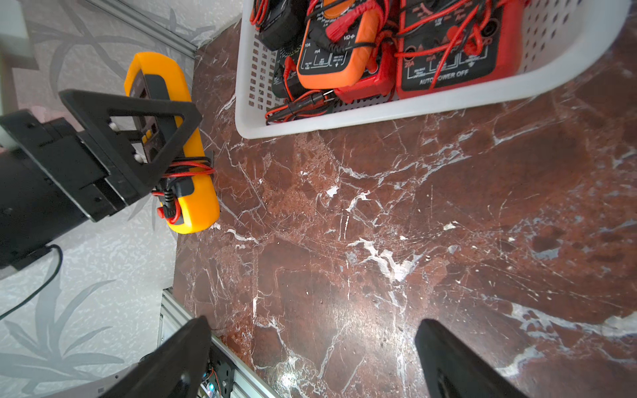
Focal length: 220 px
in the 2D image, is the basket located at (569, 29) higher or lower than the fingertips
higher
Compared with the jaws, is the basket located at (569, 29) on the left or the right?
right
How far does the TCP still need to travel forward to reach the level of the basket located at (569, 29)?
about 102 mm
